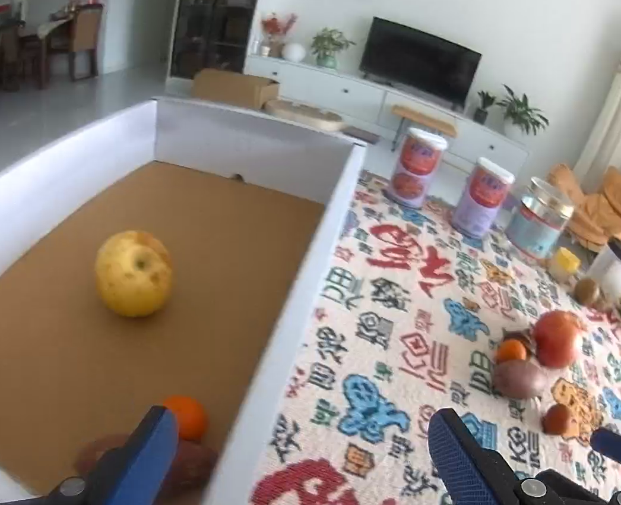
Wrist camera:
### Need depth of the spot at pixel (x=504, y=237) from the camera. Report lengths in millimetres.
596 mm.

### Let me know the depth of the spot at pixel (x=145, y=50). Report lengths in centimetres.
368.2 cm.

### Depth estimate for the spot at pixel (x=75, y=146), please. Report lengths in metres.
0.339 m.

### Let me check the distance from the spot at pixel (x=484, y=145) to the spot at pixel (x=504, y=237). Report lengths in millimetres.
2313 mm.

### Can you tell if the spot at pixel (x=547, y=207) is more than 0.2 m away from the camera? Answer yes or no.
Yes.

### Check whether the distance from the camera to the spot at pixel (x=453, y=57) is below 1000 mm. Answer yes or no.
No.

